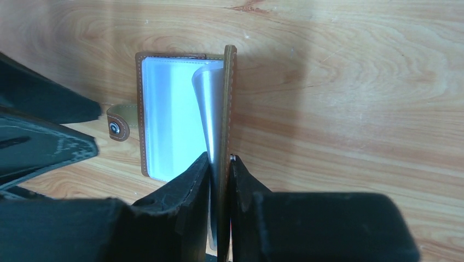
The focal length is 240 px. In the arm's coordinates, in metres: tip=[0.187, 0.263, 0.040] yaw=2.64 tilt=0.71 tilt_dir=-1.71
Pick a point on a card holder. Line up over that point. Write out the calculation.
Card holder: at (169, 131)
Spot straight below the gripper: (233, 145)
Error right in the image: about -0.047 m
Error up in the image: about 0.011 m
Image right, in the arm's axes = (cos(yaw), sin(yaw)) = (cos(2.64), sin(2.64)) = (-0.877, 0.481)
Image up, in the arm's axes = (-sin(yaw), cos(yaw)) = (-0.481, -0.877)
Move = error right * image right + error up * image up = -0.047 * (-0.877, 0.481) + 0.011 * (-0.481, -0.877) = (0.036, -0.032) m
New position = tip + move = (0.187, 0.263) + (0.036, -0.032) = (0.223, 0.231) m
Length of the move = sqrt(0.036^2 + (-0.032)^2) = 0.048 m
Lined up before moving (within 0.02 m)? 0.048 >= 0.02, so no
